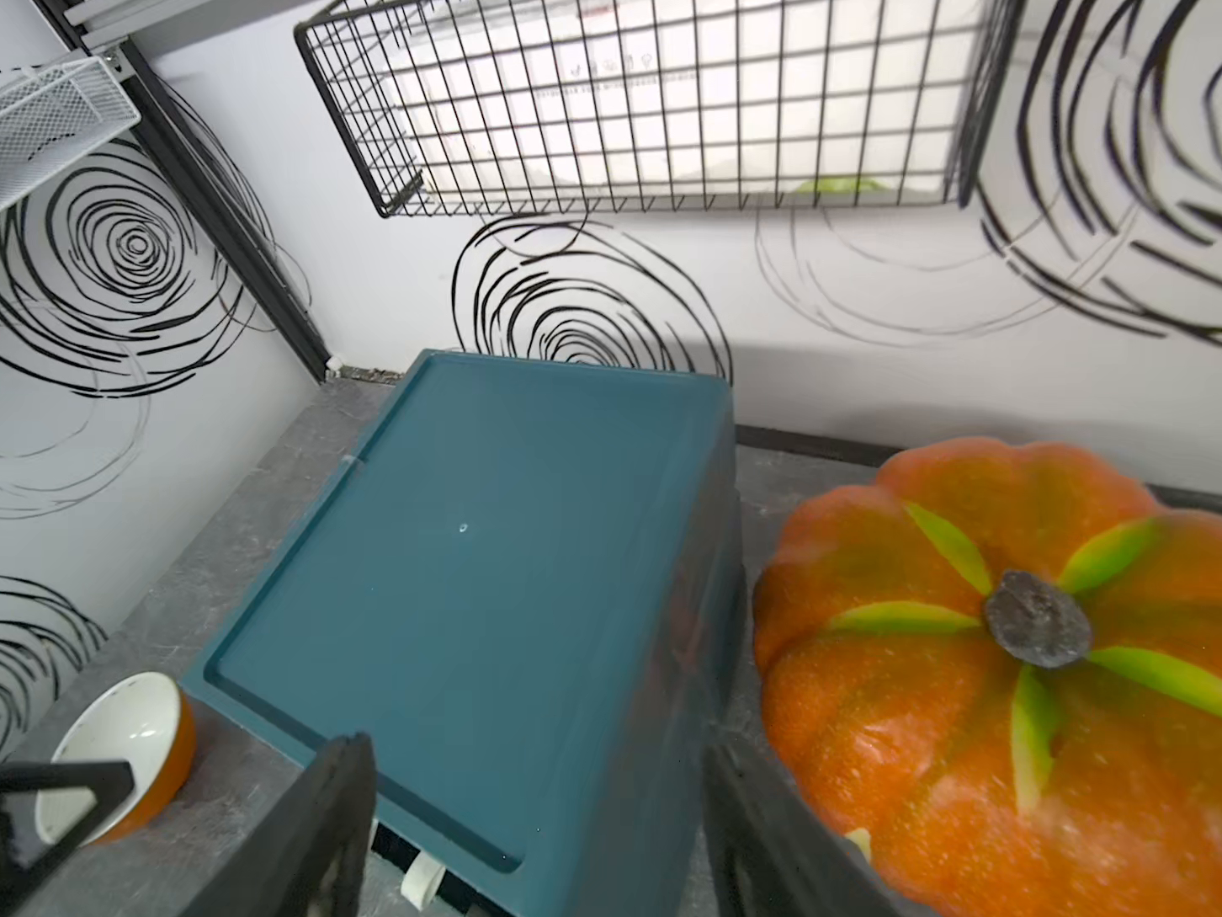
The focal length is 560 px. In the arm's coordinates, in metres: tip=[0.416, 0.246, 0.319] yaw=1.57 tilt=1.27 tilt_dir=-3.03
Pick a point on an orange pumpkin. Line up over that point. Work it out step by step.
Orange pumpkin: at (1056, 679)
Spot straight below the gripper: (646, 871)
Gap right in the picture ≈ 0.159 m
Gap up in the picture ≈ 0.069 m
Picture right, in the arm's axes = (cos(yaw), sin(yaw)) = (cos(1.57), sin(1.57)) = (0.001, 1.000)
Picture up, in the arm's axes = (-sin(yaw), cos(yaw)) = (-1.000, 0.001)
Move = gap right × picture right + gap up × picture up = 0.159 × (0.001, 1.000) + 0.069 × (-1.000, 0.001) = (-0.069, 0.159) m
Goal = tip + move = (0.416, 0.246) + (-0.069, 0.159) = (0.347, 0.405) m
Distance to move = √((-0.069)² + 0.159²) = 0.173 m
Already lined up (within 0.02 m)? 0.173 ≥ 0.02, so no
